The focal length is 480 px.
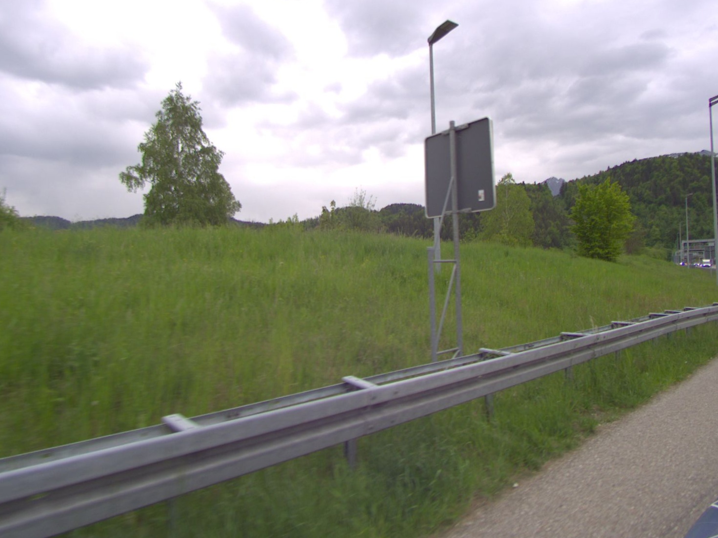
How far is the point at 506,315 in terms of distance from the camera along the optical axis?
8.89 meters

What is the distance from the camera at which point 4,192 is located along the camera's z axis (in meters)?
15.5

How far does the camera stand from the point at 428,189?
244 inches

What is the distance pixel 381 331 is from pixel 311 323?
0.96 meters

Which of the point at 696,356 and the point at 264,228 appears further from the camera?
the point at 264,228

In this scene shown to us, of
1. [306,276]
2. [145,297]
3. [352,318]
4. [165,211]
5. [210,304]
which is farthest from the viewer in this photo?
[165,211]

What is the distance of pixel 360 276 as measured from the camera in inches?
439

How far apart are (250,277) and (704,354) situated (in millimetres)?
7775

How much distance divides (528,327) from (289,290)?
4363mm

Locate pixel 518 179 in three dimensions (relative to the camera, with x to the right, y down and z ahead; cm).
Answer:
(1567, -849, 4827)

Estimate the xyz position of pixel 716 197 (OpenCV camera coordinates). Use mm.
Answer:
(19629, -3792, 27496)

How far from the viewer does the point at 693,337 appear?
29.9 feet

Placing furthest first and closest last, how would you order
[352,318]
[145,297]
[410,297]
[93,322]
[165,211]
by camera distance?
1. [165,211]
2. [410,297]
3. [352,318]
4. [145,297]
5. [93,322]

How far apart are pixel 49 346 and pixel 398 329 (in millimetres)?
4146

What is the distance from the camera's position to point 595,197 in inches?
1372

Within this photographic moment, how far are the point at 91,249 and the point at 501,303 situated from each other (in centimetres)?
879

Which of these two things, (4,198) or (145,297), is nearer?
(145,297)

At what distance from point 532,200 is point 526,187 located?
1438 mm

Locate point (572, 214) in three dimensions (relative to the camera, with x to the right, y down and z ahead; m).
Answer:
(15.50, -3.84, 35.94)

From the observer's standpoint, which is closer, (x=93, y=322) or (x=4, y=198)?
(x=93, y=322)

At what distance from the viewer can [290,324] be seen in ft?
19.1

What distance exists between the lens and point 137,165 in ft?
107

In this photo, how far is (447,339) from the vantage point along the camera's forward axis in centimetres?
706
